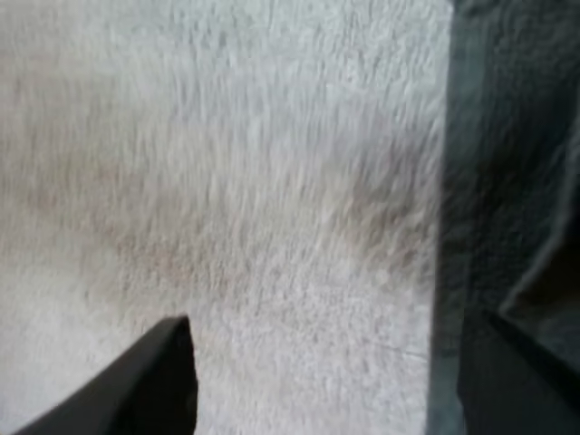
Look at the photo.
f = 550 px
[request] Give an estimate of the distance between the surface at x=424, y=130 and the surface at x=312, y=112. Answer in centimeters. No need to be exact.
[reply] 4 centimeters
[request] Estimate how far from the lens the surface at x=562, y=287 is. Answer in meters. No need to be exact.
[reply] 0.15 meters
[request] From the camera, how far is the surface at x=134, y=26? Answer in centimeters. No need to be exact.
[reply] 23 centimeters
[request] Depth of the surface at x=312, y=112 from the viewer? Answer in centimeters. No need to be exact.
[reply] 19 centimeters
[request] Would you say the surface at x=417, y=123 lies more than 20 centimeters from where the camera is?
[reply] no
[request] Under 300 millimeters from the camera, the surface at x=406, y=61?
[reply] yes
